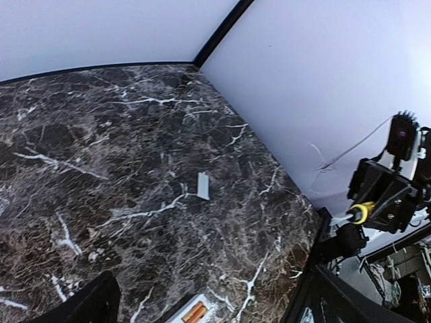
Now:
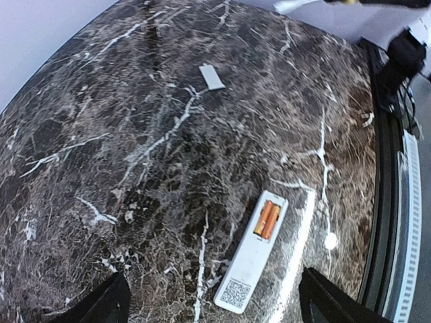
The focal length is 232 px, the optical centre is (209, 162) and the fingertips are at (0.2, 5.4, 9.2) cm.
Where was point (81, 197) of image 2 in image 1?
[60, 215]
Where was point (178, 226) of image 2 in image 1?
[127, 286]
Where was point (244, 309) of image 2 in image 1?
out of view
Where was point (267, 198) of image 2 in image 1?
[201, 299]
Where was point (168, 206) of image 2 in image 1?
[126, 267]
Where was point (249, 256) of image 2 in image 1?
out of view
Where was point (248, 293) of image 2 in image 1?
out of view
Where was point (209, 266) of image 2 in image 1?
out of view
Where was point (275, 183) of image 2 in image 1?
[208, 291]
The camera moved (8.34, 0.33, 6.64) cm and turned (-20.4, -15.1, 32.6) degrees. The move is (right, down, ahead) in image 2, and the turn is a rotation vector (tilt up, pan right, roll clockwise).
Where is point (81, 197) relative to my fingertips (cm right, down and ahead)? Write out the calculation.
Same point in image 1: (60, 215)
Lens distortion: large, but it mostly cancels out here
Corrected for the turn = (60, 215) rotated by (20.4, 15.1, -32.6) degrees = (160, 179)
Parallax in x = 160 − 81 = 79 px
Pixels from centre = 160 − 209 = -49 px
Depth = (focal length × move right − pixels from centre × move ahead) ÷ parallax = (232 × 8.34 − (-49) × 6.64) ÷ 79 = (1934.88 − (-325.36)) ÷ 79 = 2260.24 ÷ 79 = 28.6 cm
Right of the camera ≈ -18.0 cm
Down from the camera ≈ 4.9 cm
Offset = (right, down, depth) − fingertips = (-18.0, 4.9, 28.6) − (0.2, 5.4, 9.2) = (-18.2, -0.5, 19.4) cm
Would closing now pinch that exact spot? no
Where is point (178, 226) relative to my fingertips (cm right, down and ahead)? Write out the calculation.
Same point in image 1: (127, 286)
Lens distortion: large, but it mostly cancels out here
Corrected for the turn = (127, 286) rotated by (20.4, 15.1, -32.6) degrees = (241, 200)
Parallax in x = 241 − 178 = 63 px
Pixels from centre = 241 − 209 = 32 px
Depth = (focal length × move right − pixels from centre × move ahead) ÷ parallax = (232 × 8.34 − 32 × 6.64) ÷ 63 = (1934.88 − 212.48) ÷ 63 = 1722.4 ÷ 63 = 27.3 cm
Right of the camera ≈ -3.9 cm
Down from the camera ≈ 7.8 cm
Offset = (right, down, depth) − fingertips = (-3.9, 7.8, 27.3) − (0.2, 5.4, 9.2) = (-4.1, 2.4, 18.1) cm
Would closing now pinch that exact spot? no
